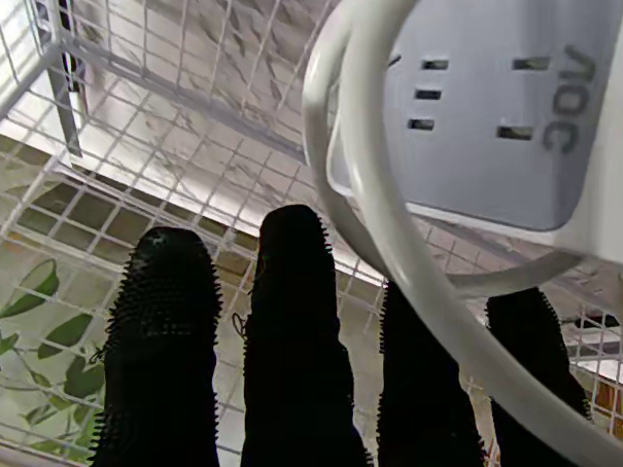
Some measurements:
[request] From the camera's point of view, which is nearer: the spot at pixel (214, 54) or the spot at pixel (226, 201)?
[reply] the spot at pixel (214, 54)
[request] Give me the range from the camera to the spot at pixel (311, 432).
[reply] 9 cm
[request] Assess if the spot at pixel (114, 67) is at a larger distance from the camera than the spot at pixel (299, 423). Reply YES or NO.
[reply] YES
[request] How far back from the lens is the spot at pixel (377, 59)?
[reply] 8 cm
[request] Does the spot at pixel (92, 132) lie beyond 80 cm of the camera? Reply YES or NO.
[reply] NO
